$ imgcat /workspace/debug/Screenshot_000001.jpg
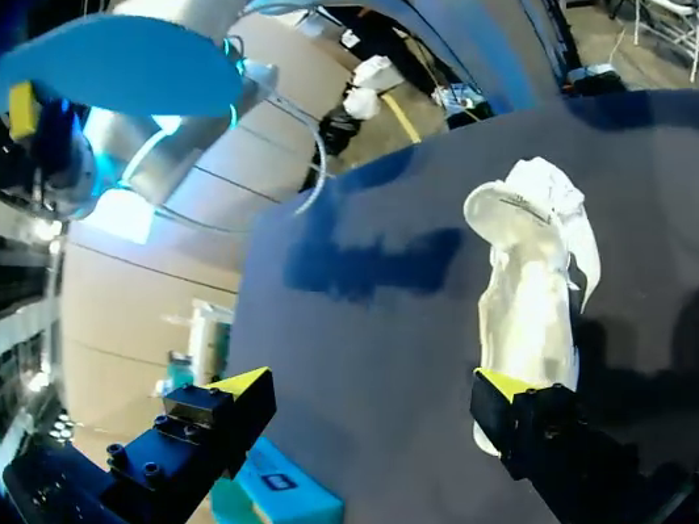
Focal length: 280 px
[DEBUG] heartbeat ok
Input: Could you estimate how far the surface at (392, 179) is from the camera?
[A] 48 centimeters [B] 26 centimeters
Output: A
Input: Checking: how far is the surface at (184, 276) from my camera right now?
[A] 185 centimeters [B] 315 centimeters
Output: A
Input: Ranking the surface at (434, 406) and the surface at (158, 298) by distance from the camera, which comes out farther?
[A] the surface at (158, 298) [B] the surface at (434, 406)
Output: A
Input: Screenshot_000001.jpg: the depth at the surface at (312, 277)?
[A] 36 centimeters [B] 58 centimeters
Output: B
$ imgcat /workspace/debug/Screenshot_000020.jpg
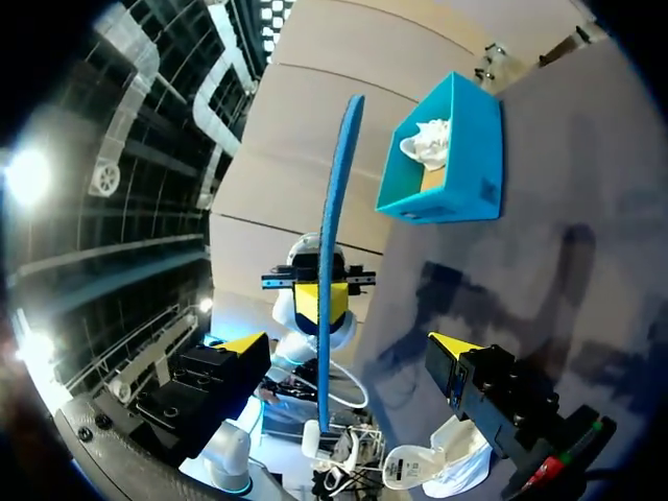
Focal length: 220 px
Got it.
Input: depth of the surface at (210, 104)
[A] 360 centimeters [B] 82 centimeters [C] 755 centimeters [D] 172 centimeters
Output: A
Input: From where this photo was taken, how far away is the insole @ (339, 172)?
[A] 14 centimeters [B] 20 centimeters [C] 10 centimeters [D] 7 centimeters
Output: C
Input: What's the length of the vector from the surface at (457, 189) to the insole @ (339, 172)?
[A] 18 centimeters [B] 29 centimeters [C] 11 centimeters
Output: B
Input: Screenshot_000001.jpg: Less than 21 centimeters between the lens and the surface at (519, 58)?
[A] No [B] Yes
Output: A
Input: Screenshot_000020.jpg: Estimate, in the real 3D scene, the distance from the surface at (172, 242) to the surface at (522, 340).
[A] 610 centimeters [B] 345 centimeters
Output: A
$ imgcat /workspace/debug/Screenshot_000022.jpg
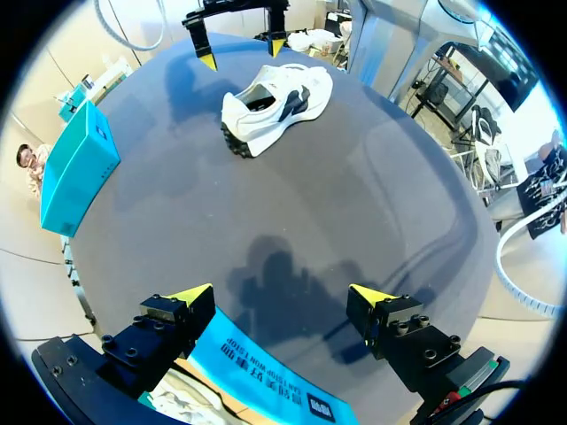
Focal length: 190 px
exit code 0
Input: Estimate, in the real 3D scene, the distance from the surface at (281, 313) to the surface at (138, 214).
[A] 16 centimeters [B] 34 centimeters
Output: B
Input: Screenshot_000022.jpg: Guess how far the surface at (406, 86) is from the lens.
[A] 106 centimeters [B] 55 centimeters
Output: B
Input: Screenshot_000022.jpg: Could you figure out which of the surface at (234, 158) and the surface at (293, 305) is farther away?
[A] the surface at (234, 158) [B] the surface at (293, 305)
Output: A
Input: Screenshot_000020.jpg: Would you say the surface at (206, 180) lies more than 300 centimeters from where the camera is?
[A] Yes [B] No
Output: A
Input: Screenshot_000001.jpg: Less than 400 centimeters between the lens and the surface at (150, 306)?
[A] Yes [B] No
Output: A
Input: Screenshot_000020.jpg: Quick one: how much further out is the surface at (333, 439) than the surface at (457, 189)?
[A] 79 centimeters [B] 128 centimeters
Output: B
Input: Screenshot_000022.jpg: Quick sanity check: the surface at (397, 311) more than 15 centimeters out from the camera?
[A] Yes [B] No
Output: B
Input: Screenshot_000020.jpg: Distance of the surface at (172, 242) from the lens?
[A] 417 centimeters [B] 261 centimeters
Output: A
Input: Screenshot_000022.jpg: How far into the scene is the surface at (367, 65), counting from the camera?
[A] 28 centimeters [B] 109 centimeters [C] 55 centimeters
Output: C
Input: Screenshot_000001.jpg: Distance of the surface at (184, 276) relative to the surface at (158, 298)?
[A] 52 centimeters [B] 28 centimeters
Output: B
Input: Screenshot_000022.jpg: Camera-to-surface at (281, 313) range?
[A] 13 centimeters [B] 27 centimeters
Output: B
